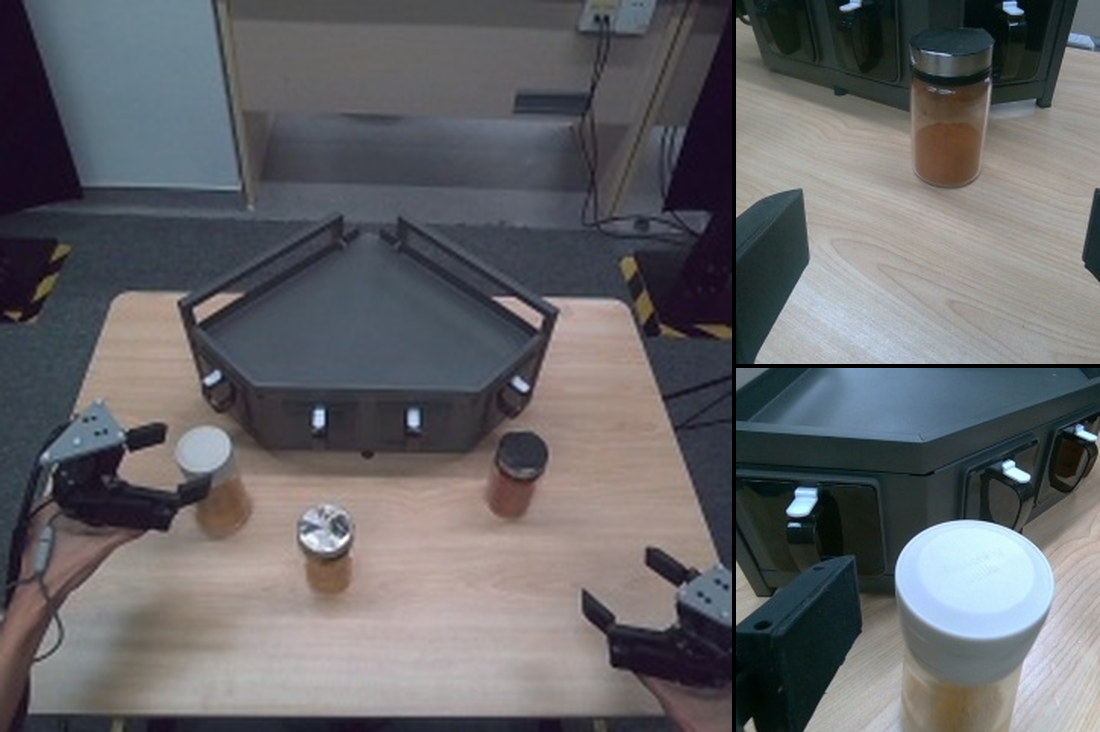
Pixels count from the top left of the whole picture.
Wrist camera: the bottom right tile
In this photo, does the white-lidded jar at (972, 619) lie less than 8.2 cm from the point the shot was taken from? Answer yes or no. No.
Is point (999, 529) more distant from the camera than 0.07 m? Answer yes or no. Yes.
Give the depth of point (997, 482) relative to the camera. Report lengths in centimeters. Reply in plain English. Relative to the camera, point (997, 482) sits at a depth of 24.0 cm.
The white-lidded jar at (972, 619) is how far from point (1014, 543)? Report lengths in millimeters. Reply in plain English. Taking depth into account, point (1014, 543) and the white-lidded jar at (972, 619) are 42 mm apart.
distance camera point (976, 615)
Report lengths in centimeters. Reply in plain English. From the lens, point (976, 615) is about 10.4 cm away.
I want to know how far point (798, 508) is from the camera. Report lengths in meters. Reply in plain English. Measured from the camera, point (798, 508) is 0.199 m away.
